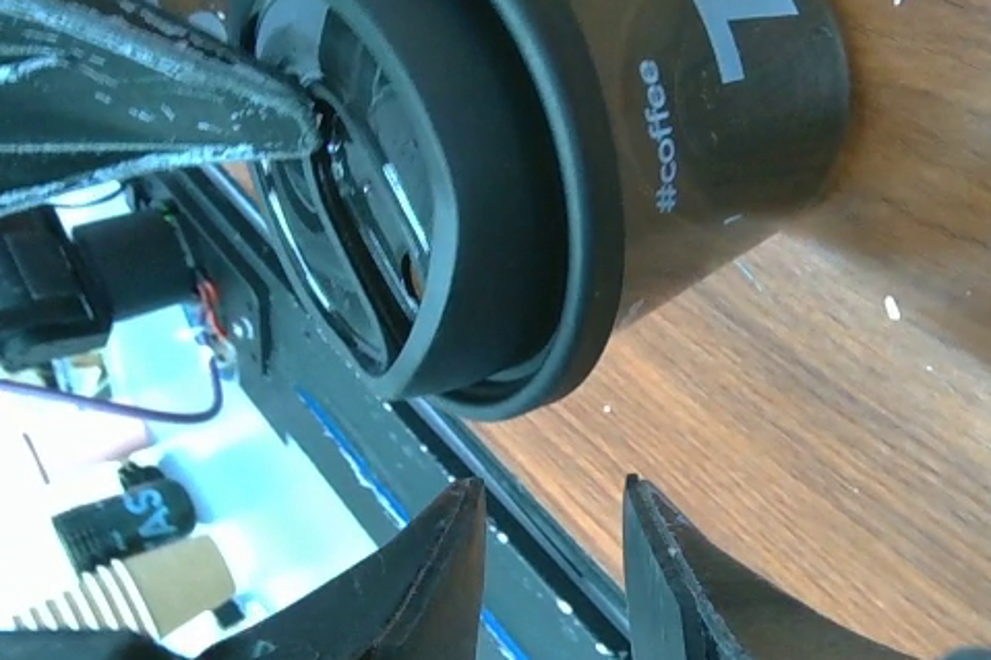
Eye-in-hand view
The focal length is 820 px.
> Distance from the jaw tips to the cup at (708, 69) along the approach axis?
Something like 3.8 cm.
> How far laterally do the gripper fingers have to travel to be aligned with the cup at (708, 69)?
Maybe 2.5 cm to the right.
